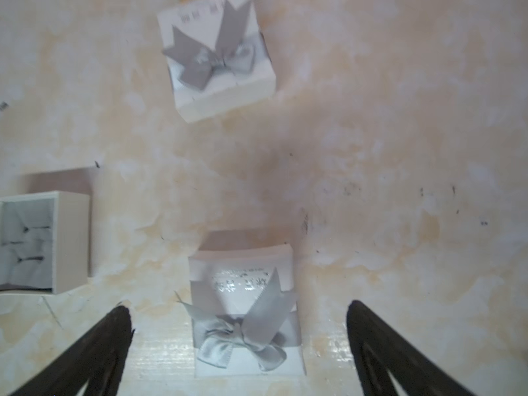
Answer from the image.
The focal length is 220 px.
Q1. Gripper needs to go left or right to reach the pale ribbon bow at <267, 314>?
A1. right

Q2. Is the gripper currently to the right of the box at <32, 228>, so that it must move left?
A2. yes

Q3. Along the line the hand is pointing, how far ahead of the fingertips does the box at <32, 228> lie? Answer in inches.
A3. 4

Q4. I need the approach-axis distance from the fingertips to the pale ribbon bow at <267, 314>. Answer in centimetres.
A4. 4

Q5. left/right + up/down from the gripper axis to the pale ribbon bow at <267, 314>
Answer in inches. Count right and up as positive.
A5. (1, -2)

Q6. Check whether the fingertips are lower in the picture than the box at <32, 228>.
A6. yes

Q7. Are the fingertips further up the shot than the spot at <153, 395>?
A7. yes

